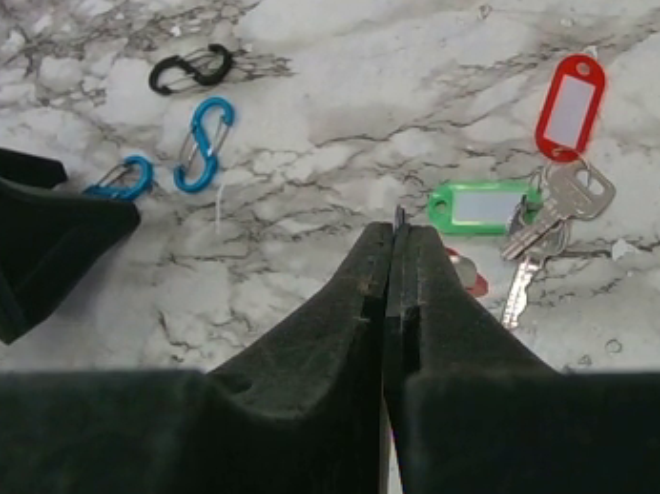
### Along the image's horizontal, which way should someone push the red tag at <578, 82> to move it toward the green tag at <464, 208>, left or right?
left

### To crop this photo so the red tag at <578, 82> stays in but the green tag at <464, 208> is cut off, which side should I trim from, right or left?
left

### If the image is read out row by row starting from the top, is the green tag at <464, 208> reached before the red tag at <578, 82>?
no

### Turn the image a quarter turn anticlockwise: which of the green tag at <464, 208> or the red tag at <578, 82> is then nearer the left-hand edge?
the red tag

